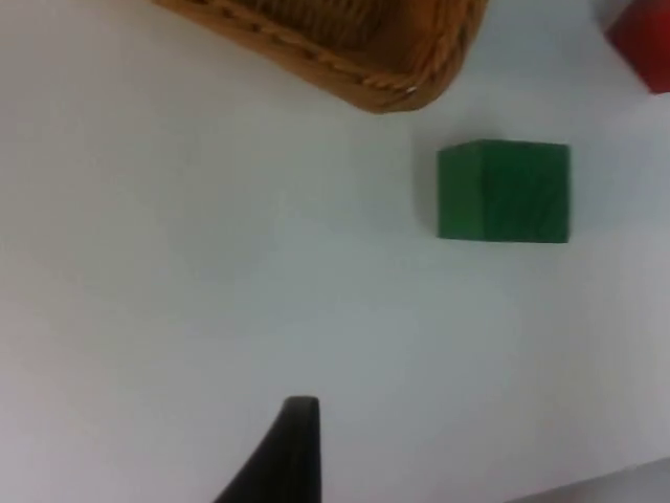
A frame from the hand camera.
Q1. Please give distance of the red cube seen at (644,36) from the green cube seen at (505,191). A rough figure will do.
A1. 5 inches

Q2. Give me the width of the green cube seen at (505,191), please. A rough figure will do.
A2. 3 inches

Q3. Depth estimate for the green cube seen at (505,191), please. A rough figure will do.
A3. 12 inches

